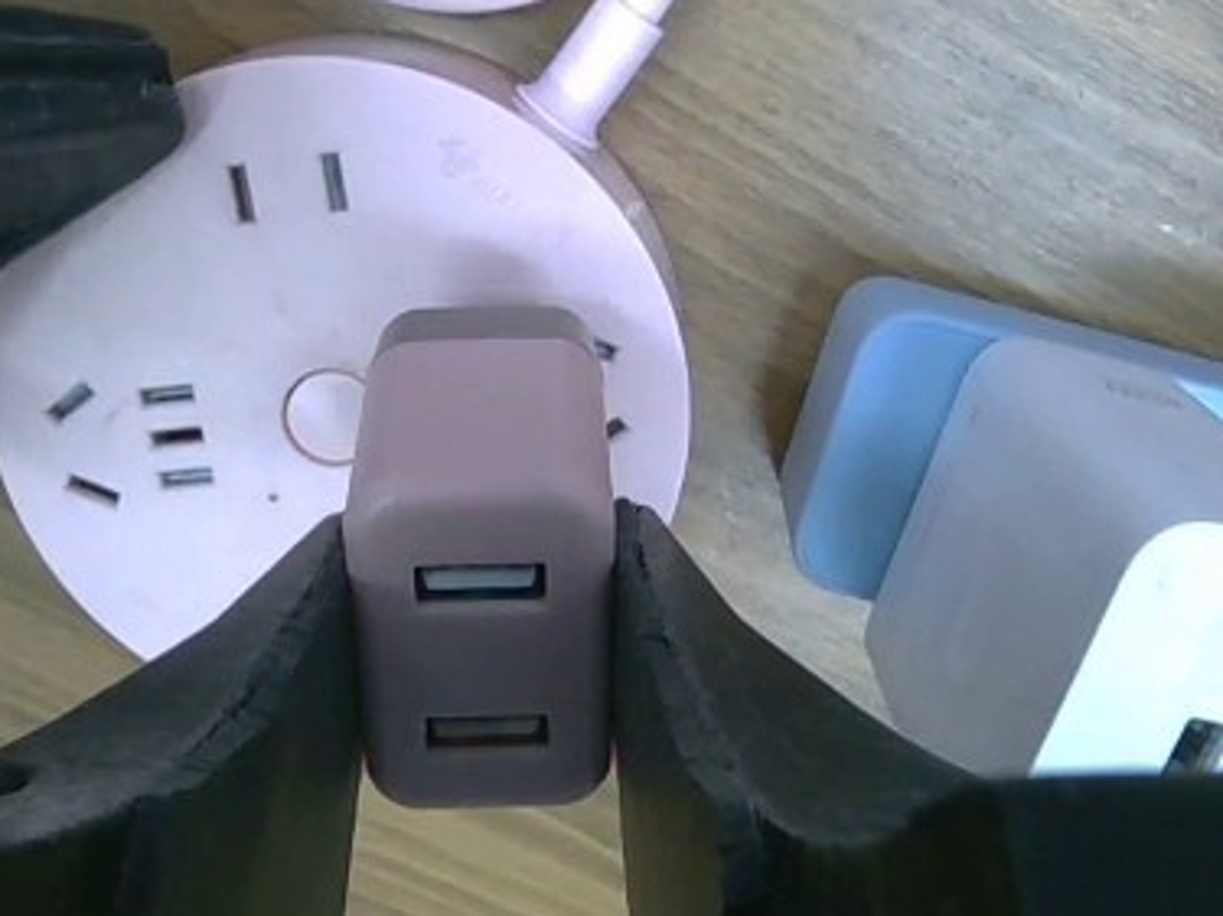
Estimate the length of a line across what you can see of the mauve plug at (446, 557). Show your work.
Actual span ≈ 2.6 cm
Edge pixels: (347, 557), (614, 557)
Span in pixels = 614 - 347 = 267 px
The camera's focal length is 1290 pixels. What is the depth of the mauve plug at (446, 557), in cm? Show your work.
Depth = focal length * actual span / span in pixels = 1290 * 2.6 / 267 = 12.6 cm
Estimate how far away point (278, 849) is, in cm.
10.0
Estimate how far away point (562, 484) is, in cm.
12.5
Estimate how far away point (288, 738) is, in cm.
10.5
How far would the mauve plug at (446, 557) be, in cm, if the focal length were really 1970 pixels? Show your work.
Depth = focal length * actual span / span in pixels = 1970 * 2.6 / 267 = 19.2 cm
